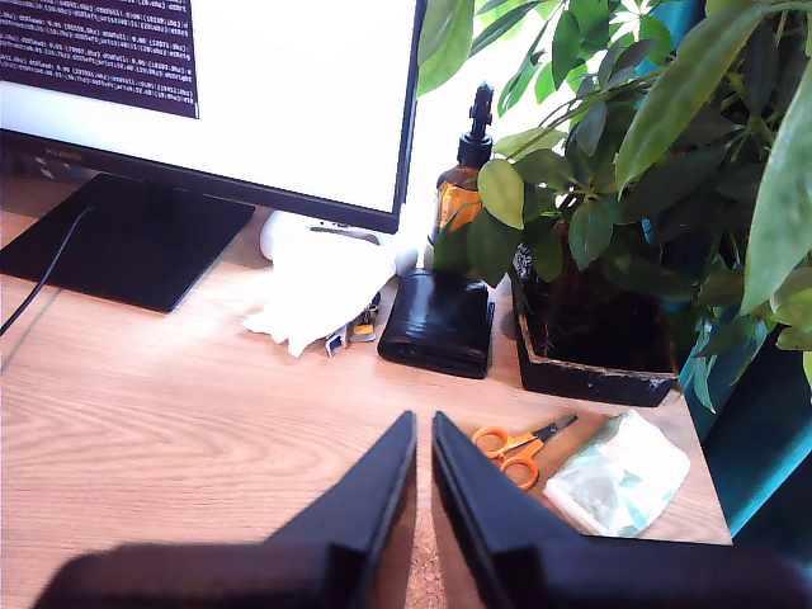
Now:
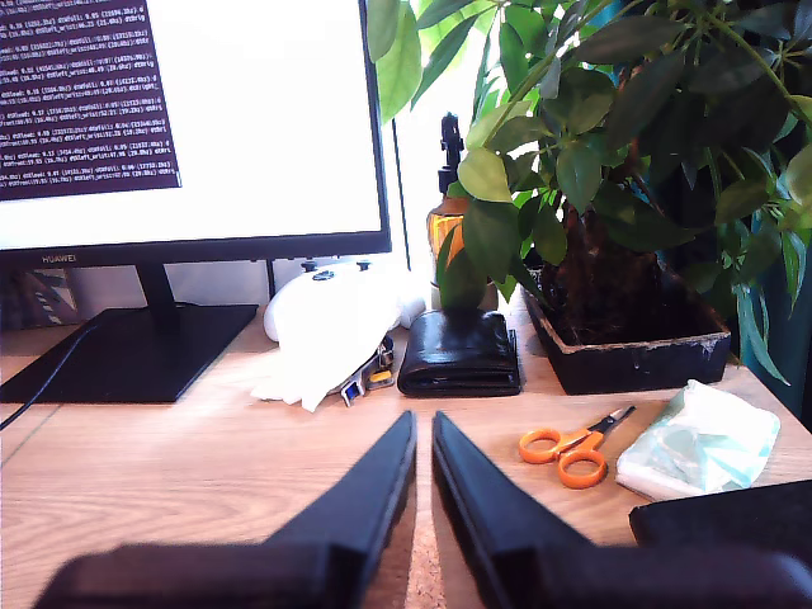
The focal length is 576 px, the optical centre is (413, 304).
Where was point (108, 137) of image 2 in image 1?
[123, 48]
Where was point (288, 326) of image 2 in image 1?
[285, 264]
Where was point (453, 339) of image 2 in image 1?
[437, 316]
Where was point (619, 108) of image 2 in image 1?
[645, 184]
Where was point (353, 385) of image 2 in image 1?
[337, 338]
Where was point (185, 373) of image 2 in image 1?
[180, 282]
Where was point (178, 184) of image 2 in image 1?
[195, 115]
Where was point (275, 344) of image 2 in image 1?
[269, 263]
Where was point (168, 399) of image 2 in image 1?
[162, 308]
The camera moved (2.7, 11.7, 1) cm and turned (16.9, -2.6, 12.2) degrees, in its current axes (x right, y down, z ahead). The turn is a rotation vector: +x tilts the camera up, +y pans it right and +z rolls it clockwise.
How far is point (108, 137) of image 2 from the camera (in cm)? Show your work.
Same point in image 1: (123, 48)
Lens distortion: small
With the camera's turn undone = (123, 48) rotated by (-16.9, 2.6, -12.2) degrees = (146, 292)
Shift in y = 292 − 137 = 155 px
Pixels from centre = 292 − 304 = -12 px
Depth = (focal length × move down − pixels from centre × move ahead) / shift = (576 × 11.7 − (-12) × 1) / 155 = (6739.2 − (-12)) / 155 = 6751.2 / 155 = 43.6 cm
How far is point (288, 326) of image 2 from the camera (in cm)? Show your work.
Same point in image 1: (285, 264)
Lens distortion: small
With the camera's turn undone = (285, 264) rotated by (-16.9, 2.6, -12.2) degrees = (321, 461)
Shift in y = 461 − 326 = 135 px
Pixels from centre = 461 − 304 = 157 px
Depth = (focal length × move down − pixels from centre × move ahead) / shift = (576 × 11.7 − 157 × 1) / 135 = (6739.2 − 157) / 135 = 6582.2 / 135 = 48.8 cm
